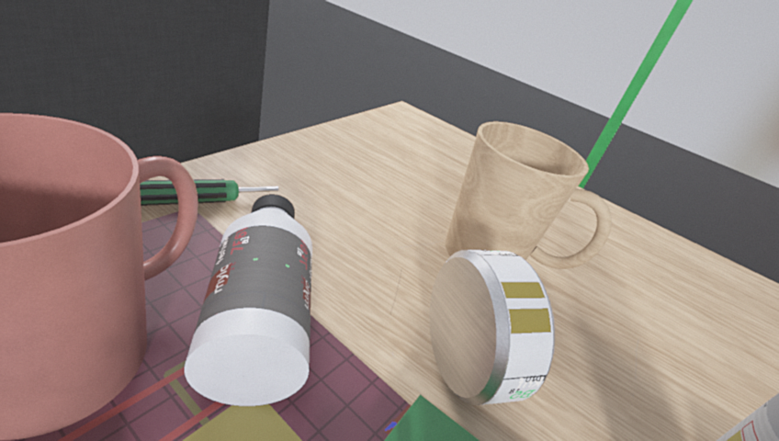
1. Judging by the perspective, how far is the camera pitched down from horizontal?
approx. 34 deg
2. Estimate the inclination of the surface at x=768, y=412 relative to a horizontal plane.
approx. 89 deg
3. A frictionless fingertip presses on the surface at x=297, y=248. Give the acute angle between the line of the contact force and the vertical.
approx. 38 deg
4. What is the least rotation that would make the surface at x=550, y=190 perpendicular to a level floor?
approx. 4 deg
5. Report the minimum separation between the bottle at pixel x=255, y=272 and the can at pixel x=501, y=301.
approx. 3.1 inches
